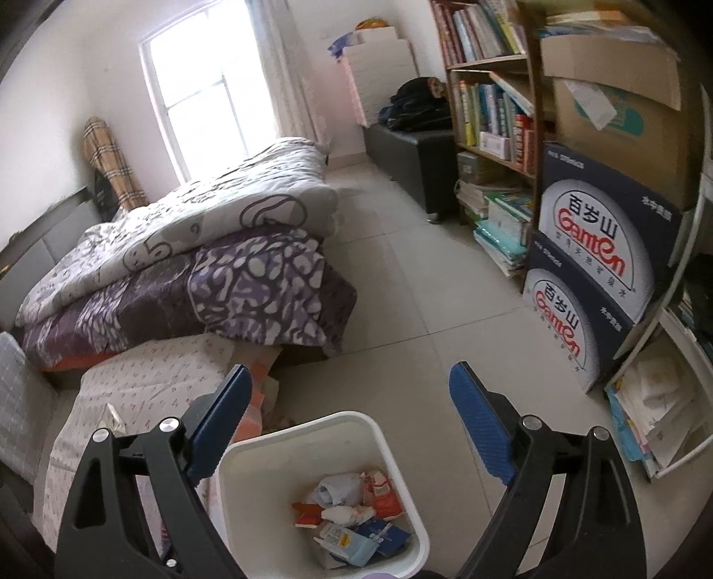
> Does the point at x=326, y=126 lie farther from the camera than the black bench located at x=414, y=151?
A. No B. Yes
B.
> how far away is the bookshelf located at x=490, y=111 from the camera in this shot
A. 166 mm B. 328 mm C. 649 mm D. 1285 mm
C.
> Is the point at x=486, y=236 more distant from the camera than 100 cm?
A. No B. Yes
A.
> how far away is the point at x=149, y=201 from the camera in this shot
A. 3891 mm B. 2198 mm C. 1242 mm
B.
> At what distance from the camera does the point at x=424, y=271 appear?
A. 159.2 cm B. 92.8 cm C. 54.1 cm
B.
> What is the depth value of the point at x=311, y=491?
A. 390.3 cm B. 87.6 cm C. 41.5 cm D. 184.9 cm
C.
